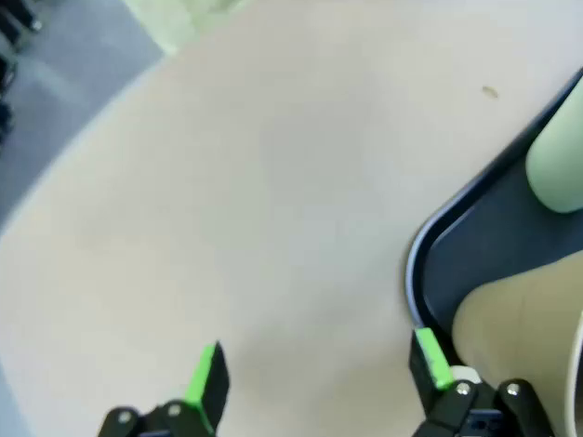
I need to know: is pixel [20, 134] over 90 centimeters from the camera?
Yes.
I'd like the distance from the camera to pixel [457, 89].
24.3 centimeters.
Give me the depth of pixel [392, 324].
22.1 centimeters.
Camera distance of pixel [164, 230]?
26.9 centimeters.
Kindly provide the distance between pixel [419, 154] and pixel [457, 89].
7.1 centimeters.
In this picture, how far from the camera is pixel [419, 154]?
24.0 centimeters.
